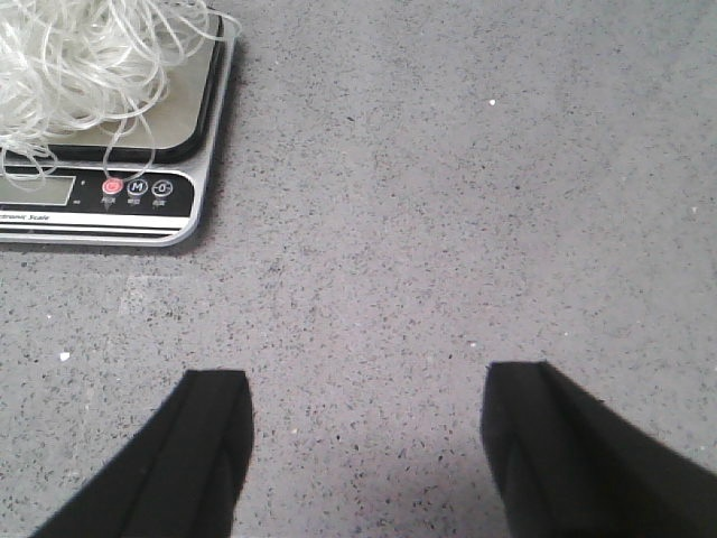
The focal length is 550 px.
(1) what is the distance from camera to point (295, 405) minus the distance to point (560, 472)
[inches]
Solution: 8.1 in, approximately.
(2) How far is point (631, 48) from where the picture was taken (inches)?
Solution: It's roughly 17.9 in from the lens.
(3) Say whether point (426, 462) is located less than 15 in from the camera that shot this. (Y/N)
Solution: Y
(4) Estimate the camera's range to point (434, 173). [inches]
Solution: Its depth is about 14.8 in.
